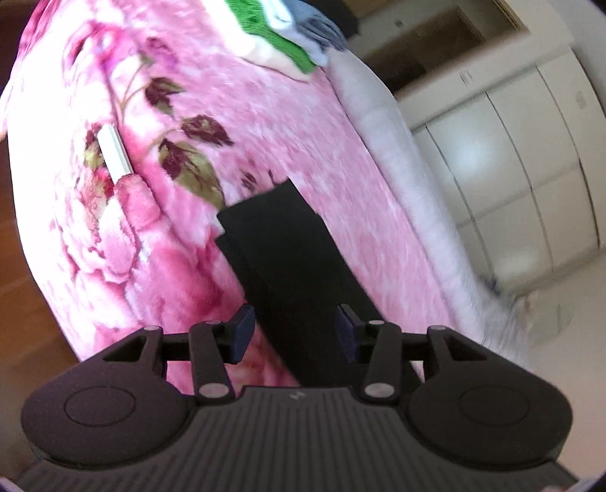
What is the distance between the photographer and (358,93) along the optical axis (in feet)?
2.726

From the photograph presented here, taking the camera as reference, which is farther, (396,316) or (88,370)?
(396,316)

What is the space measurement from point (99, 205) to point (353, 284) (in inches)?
11.25

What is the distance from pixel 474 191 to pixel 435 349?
7.947 feet

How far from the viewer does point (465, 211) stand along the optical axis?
207.2 centimetres

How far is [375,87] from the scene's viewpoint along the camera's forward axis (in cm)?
88.5

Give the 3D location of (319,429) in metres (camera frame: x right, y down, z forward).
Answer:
(0.004, 0.038, 0.048)

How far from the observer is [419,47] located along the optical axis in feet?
8.569

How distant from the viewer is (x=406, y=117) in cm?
202.1

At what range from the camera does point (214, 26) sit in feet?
1.187

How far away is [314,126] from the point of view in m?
0.561

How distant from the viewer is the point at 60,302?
0.789ft

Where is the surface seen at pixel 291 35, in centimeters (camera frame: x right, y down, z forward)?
(-1.1, -36.1, 39.7)

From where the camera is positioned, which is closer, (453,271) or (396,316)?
(396,316)

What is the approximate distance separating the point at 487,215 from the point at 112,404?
256.4 centimetres

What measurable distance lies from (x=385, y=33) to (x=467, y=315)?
3312 millimetres

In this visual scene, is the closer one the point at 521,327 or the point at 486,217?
the point at 521,327
